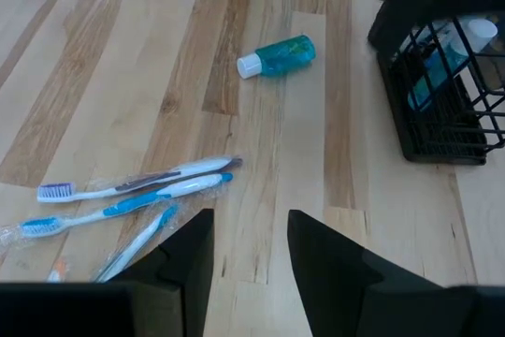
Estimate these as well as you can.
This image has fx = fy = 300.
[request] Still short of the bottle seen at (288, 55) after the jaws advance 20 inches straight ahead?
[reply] No
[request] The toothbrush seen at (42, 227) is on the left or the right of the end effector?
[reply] left
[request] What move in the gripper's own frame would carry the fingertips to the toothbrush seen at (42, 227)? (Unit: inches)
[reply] left 6.3, down 3.0, forward 4.7
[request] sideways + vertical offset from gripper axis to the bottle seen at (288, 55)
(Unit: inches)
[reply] right 2.5, up 2.2
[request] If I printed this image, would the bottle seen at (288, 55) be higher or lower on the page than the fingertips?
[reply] Higher
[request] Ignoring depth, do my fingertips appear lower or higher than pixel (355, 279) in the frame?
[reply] Higher
